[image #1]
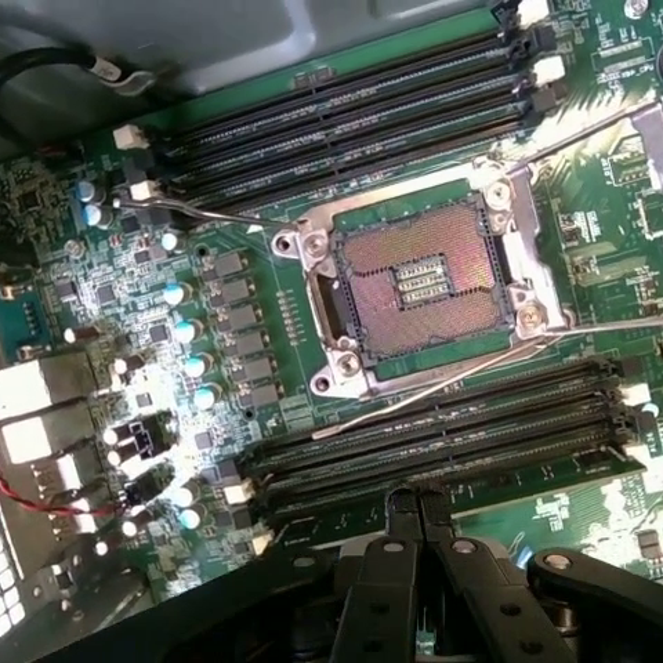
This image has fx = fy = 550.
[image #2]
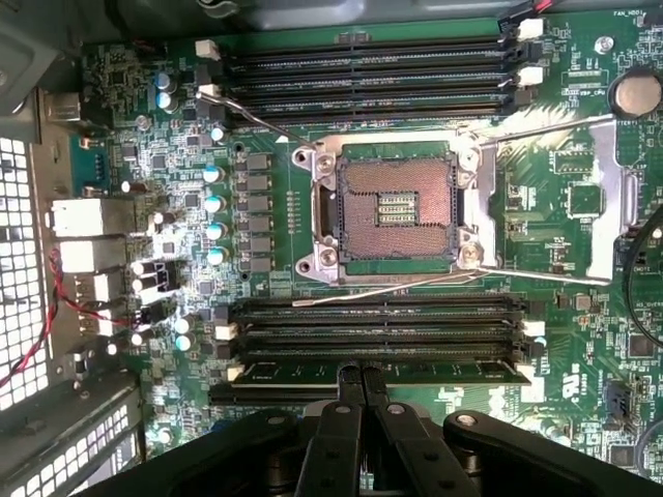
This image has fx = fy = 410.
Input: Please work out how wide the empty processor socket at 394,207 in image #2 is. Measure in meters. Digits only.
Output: 0.057
